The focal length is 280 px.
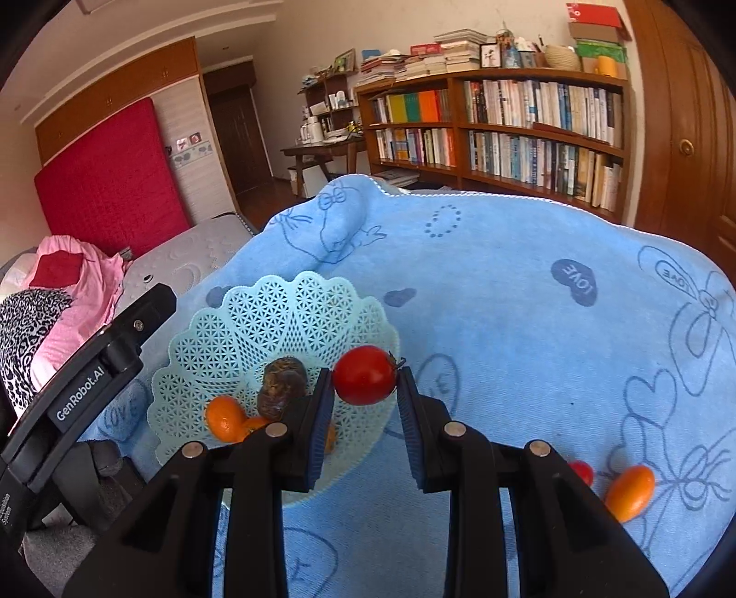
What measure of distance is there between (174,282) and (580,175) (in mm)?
1974

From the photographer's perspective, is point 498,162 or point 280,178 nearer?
point 498,162

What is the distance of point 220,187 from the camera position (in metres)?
3.007

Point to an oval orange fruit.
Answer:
(629, 492)

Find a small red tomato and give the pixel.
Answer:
[582,471]

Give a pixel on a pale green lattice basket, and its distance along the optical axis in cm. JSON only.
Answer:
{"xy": [275, 313], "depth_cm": 28.2}

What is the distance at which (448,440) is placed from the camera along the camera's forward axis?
7.1 centimetres

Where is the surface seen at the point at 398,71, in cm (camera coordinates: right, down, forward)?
(18.4, -128.7, 117.8)

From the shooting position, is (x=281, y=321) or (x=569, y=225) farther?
(x=569, y=225)

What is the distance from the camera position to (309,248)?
0.341m

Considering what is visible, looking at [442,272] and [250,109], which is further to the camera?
[250,109]

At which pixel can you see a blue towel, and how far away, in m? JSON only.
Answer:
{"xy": [506, 285], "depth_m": 0.285}

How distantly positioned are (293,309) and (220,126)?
5.471 m

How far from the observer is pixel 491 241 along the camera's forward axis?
1.140 ft

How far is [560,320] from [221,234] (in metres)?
1.971

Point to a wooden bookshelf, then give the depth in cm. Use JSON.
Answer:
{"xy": [497, 134], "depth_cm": 101.6}

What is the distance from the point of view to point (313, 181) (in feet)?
9.364

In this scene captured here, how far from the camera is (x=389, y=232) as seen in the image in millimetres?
413

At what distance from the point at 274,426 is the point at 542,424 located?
0.194 metres

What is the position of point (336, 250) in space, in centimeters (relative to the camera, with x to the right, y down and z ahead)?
(-3.7, -6.8, 36.2)

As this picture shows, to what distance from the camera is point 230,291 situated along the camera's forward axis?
267 millimetres

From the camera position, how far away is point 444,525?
0.135 m
